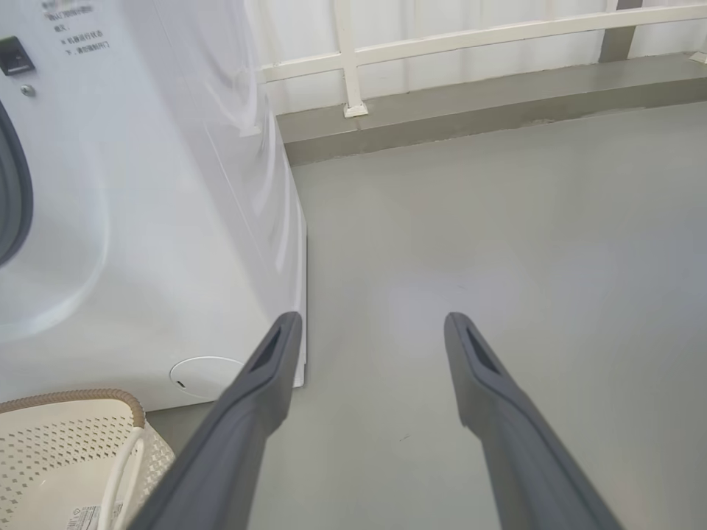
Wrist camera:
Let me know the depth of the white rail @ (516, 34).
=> 93.2 cm
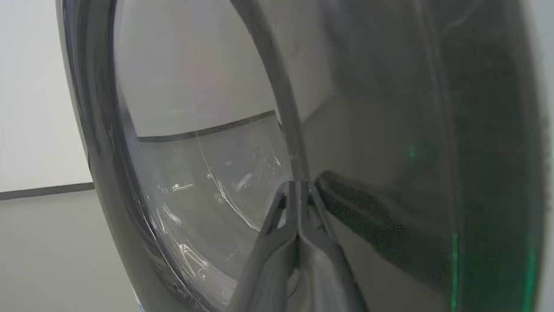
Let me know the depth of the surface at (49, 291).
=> 79.4 cm
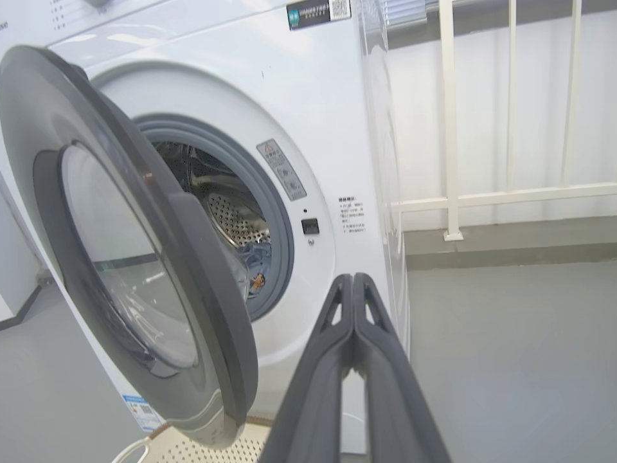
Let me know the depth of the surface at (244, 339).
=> 25.4 cm
